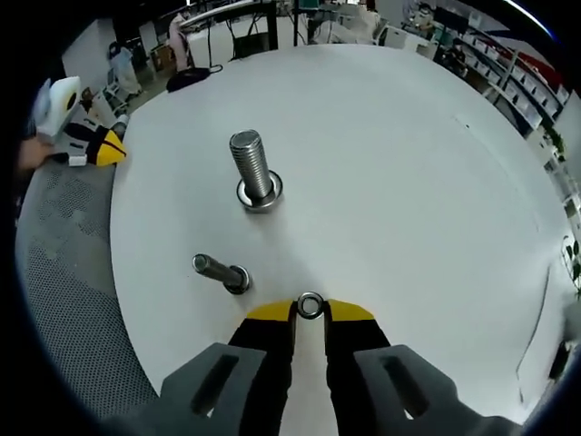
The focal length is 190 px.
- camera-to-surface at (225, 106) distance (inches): 9
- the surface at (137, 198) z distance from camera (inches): 7
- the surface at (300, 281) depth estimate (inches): 5
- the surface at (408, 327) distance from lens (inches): 4
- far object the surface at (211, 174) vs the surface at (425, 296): surface at (211, 174)
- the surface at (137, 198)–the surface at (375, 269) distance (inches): 10
